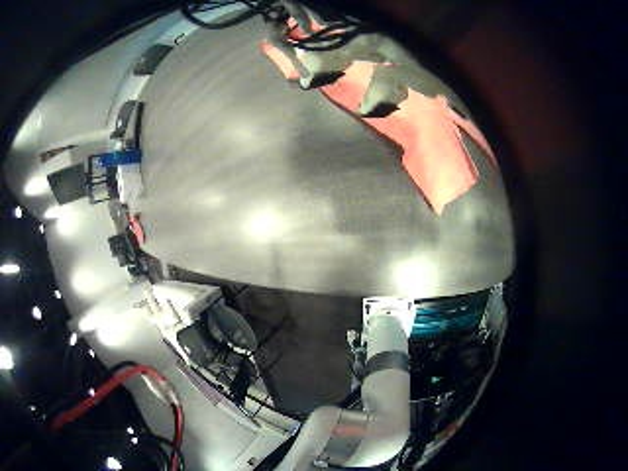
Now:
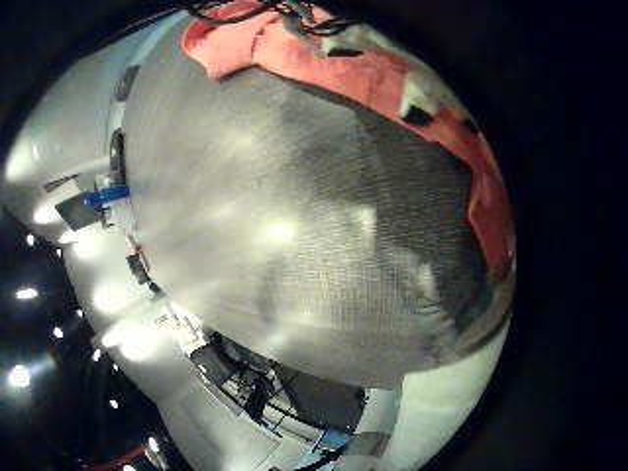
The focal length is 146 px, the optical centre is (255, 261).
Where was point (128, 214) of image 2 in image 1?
[136, 181]
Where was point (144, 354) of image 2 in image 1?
[122, 340]
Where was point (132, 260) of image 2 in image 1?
[112, 242]
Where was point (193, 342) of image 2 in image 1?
[175, 325]
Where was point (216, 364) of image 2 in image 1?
[200, 345]
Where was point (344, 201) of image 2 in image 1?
[357, 165]
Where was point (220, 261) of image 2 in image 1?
[266, 202]
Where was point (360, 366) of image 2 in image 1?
[367, 271]
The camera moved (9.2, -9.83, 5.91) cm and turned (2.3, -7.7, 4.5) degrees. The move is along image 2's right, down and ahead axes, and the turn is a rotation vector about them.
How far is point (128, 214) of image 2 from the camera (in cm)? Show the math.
Same point in image 1: (136, 181)
Lens distortion: too large to triangulate
Depth by eye ≈ 56.3 cm
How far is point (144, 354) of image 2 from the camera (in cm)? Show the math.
Same point in image 1: (122, 340)
Lens distortion: too large to triangulate
Depth by eye ≈ 324.5 cm
